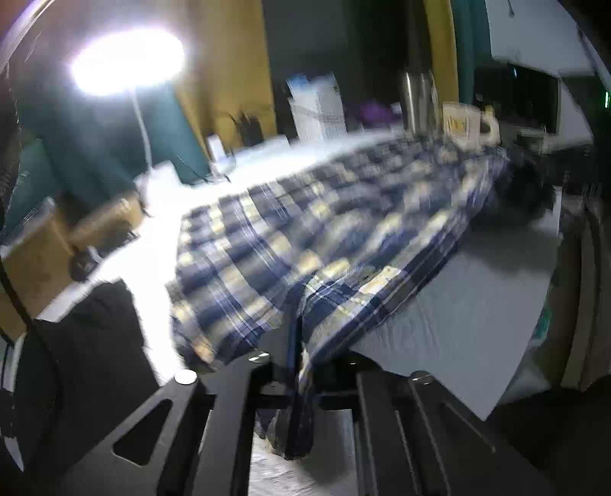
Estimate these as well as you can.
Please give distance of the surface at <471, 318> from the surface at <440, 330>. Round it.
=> Approximately 3 cm
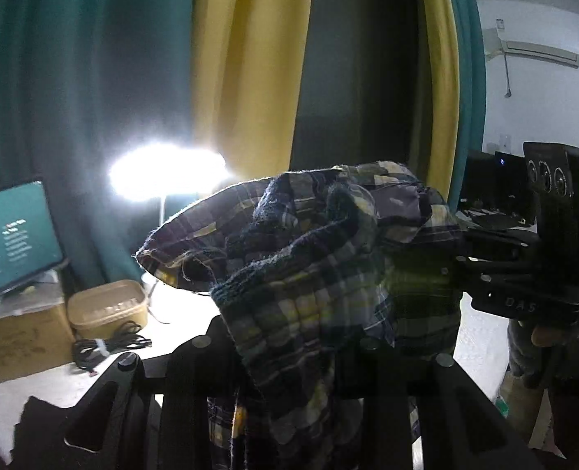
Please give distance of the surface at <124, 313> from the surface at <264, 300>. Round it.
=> Approximately 41 cm
